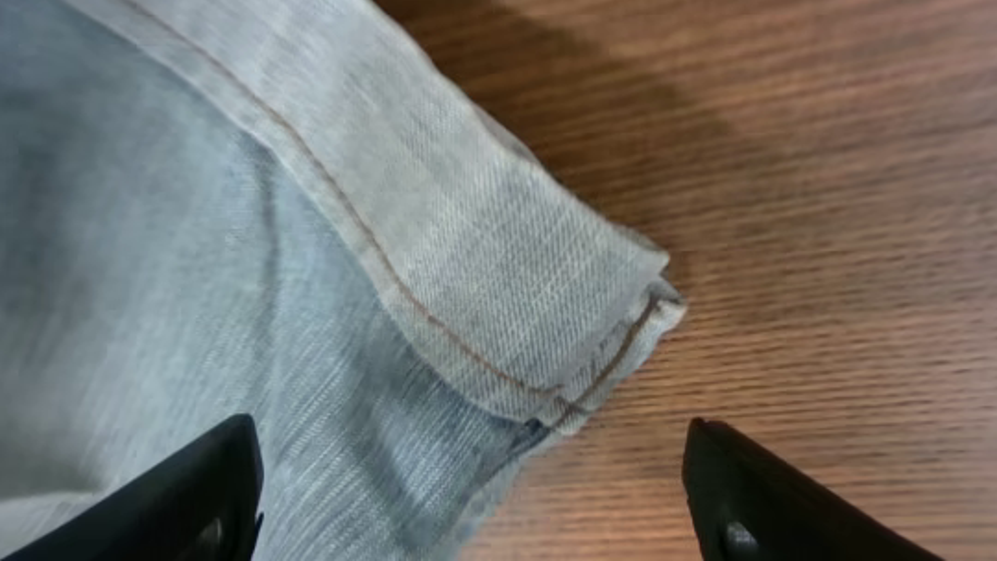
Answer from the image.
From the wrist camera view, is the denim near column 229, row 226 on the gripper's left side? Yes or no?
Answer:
Yes
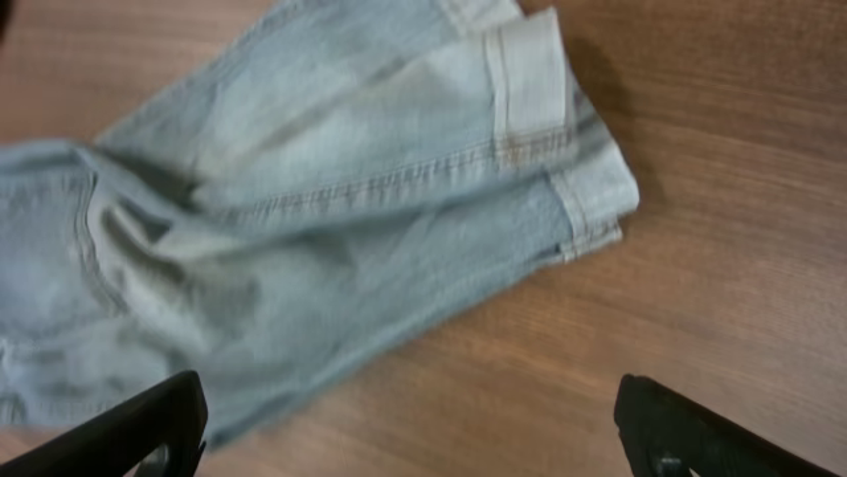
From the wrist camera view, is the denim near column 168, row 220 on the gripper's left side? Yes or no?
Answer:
Yes
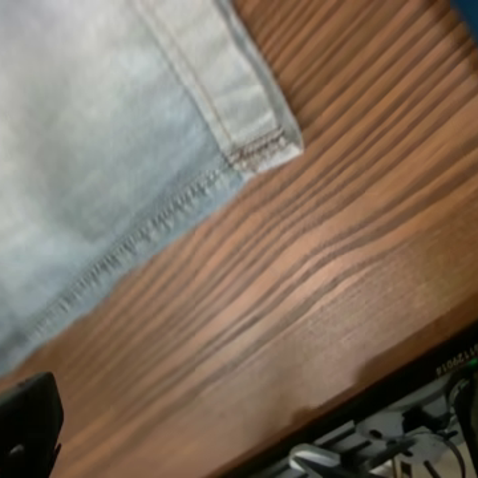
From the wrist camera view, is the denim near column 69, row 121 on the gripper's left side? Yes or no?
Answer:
Yes
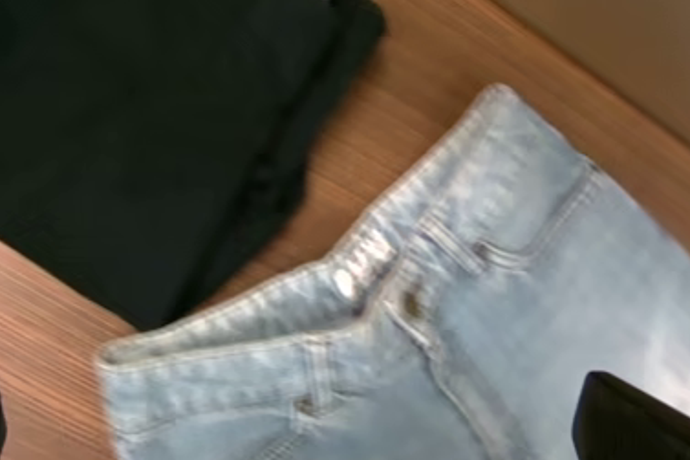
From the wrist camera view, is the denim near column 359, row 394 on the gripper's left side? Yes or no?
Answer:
No
